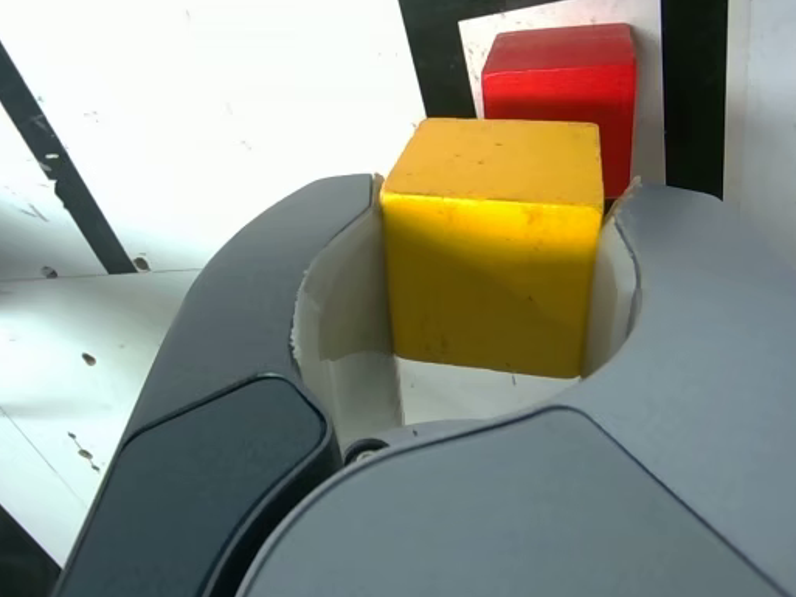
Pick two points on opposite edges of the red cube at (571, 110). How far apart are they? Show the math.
True size ≈ 3.9 cm
Endpoints: (484, 110), (633, 110)
Size in pixels = 633 − 484 = 149 px
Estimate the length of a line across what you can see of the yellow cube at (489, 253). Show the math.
True size ≈ 5.0 cm
Endpoints: (484, 366), (495, 120)
Size in pixels = √((495 − 484)² + (366 − 120)²) = 246 px
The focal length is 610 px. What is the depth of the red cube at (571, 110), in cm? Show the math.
Depth = focal length × true size ÷ size in pixels = 610 × 3.9 ÷ 149 = 16.0 cm
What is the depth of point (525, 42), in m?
0.184
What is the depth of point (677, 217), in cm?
9.0
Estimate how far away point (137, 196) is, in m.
0.281
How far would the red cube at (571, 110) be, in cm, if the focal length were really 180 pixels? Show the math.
Depth = focal length × true size ÷ size in pixels = 180 × 3.9 ÷ 149 = 4.7 cm
